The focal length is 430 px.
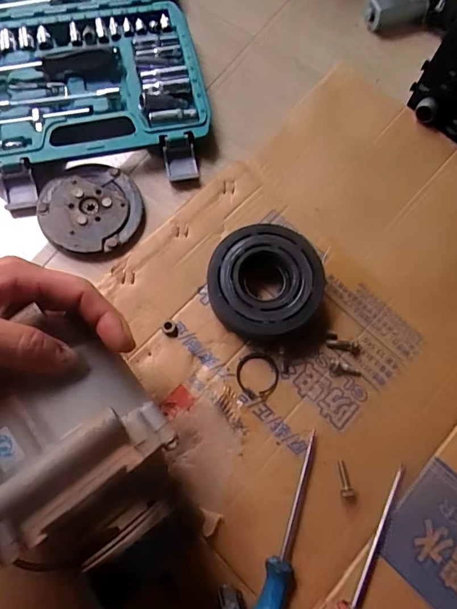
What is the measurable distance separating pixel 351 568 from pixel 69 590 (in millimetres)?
219

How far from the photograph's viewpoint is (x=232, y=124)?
0.494 meters

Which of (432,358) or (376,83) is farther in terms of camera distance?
(376,83)

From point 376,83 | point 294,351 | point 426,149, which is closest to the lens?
point 294,351

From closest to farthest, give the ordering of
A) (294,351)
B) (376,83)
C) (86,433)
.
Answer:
(86,433) → (294,351) → (376,83)

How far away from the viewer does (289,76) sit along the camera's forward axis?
0.510m

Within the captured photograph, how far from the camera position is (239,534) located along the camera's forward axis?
34.9 centimetres

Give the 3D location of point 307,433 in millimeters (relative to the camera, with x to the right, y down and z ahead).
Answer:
(68, 111, 375)

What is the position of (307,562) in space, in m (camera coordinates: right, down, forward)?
(0.063, 0.204, 0.344)

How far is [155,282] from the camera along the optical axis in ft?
1.360

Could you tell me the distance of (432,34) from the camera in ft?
1.792

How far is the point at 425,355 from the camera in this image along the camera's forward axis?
40.0 centimetres

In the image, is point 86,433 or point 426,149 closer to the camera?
point 86,433

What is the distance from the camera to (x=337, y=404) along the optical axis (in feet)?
1.266

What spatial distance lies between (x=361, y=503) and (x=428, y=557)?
0.064 meters

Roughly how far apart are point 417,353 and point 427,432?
0.069m

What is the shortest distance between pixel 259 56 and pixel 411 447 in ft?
1.525

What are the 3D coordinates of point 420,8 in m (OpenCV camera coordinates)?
(0.235, -0.363, 0.534)

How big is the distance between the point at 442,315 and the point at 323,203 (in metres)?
0.159

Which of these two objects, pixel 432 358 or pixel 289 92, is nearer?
pixel 432 358

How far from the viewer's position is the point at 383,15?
1.754 ft

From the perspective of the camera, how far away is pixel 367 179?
449 mm

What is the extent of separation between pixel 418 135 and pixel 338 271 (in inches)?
7.10
